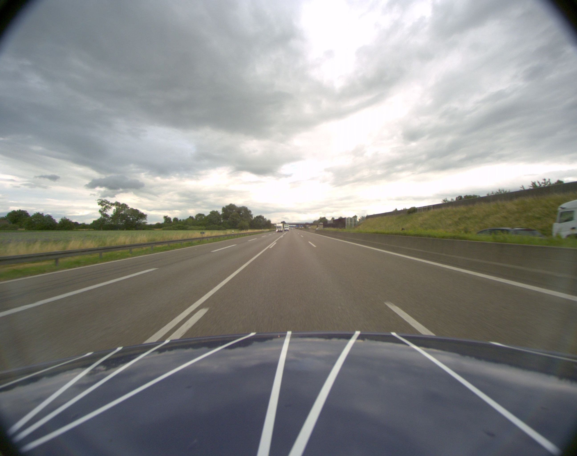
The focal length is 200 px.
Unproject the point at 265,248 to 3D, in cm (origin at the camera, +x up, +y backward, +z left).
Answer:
(-148, -1634, 193)

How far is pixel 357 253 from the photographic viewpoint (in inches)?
478

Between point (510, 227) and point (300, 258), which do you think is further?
point (510, 227)

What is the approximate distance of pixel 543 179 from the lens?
36.2 meters

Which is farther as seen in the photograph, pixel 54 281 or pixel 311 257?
pixel 311 257

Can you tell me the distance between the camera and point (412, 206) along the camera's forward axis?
63991 millimetres

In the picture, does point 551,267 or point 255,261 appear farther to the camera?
point 255,261

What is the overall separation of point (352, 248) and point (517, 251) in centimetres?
953

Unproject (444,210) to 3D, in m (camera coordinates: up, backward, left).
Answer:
(4.77, -48.69, -37.12)

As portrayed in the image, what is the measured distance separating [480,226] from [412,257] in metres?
34.3

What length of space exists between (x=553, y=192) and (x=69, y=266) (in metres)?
53.5

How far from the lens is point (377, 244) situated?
14560 millimetres

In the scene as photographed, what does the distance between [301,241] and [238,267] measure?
46.9 feet

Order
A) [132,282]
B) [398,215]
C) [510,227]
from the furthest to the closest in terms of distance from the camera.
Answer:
1. [398,215]
2. [510,227]
3. [132,282]

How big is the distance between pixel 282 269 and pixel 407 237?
7714mm

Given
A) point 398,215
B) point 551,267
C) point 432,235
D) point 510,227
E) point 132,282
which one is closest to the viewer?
point 551,267

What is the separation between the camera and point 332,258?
10.4m

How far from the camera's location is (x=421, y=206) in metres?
60.2

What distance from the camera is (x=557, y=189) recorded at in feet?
95.7

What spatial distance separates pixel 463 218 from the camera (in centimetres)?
3924

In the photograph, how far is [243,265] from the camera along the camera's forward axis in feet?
29.6

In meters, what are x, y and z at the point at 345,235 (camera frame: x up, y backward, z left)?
(-0.60, -23.76, -6.53)

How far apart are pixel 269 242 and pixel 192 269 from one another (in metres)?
15.1
